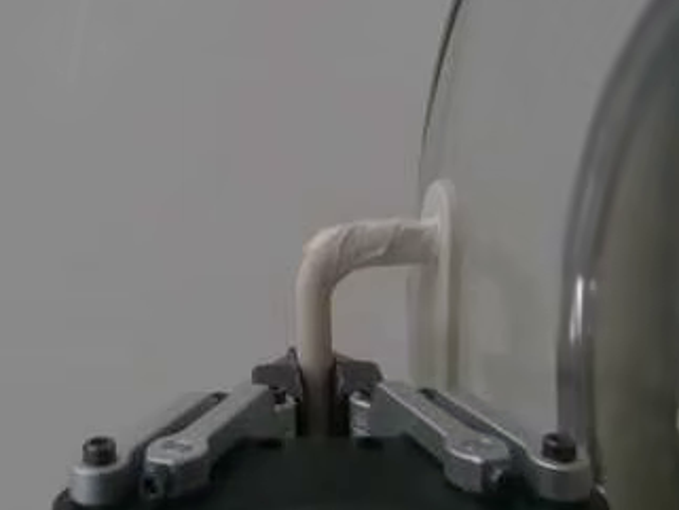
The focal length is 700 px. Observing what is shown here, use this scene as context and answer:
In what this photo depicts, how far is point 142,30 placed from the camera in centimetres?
53.8

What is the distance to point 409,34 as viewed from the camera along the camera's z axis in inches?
22.91

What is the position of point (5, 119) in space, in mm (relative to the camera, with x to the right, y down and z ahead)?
(-249, -100, 491)

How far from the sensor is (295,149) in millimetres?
544

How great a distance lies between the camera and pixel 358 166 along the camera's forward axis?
55.1 centimetres

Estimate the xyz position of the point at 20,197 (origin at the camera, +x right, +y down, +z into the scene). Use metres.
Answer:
(-0.233, -0.041, 0.485)

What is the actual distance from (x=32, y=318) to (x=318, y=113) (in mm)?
266

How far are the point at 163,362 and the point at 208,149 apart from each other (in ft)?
0.54

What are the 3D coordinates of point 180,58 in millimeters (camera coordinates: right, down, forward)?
(-127, -157, 540)

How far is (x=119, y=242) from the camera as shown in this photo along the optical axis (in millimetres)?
499

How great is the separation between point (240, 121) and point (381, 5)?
0.16m

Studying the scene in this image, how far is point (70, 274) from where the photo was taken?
0.49 m

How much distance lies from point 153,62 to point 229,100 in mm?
68

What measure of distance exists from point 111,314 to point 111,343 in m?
0.02

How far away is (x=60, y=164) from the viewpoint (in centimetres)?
49.7

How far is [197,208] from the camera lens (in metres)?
0.52

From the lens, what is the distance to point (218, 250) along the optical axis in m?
0.52

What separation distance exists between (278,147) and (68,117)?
16.1 centimetres
